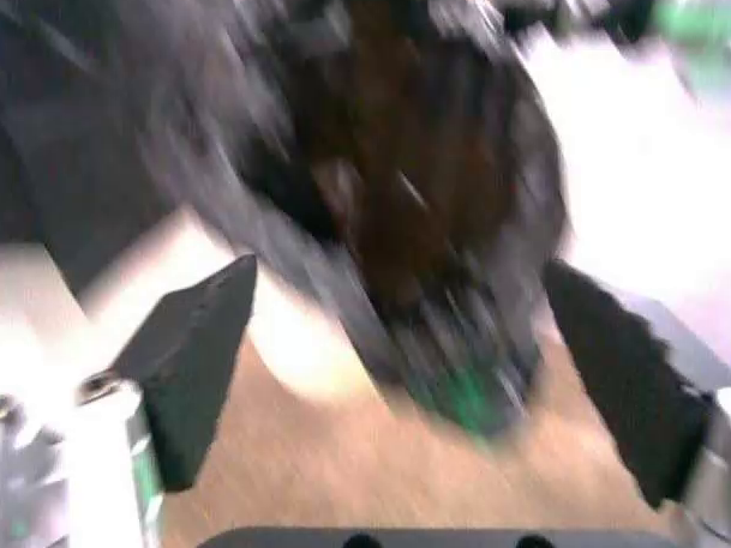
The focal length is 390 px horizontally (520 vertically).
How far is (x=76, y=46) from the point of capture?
292 mm

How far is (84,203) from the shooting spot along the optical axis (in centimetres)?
30.5

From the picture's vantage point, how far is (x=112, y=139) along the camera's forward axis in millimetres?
321

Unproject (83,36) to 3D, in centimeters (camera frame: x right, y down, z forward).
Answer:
(-21.5, -13.6, 29.4)

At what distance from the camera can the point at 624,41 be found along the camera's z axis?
0.954ft

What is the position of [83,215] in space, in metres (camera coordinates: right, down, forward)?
(-0.222, -0.035, 0.304)

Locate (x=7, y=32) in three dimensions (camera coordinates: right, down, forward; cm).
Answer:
(-23.7, -12.0, 25.7)

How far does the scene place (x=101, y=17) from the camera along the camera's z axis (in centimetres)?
29.9

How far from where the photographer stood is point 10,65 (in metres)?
0.259

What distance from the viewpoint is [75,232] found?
0.299m

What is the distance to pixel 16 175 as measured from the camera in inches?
10.48

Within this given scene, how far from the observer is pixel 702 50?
27.5cm
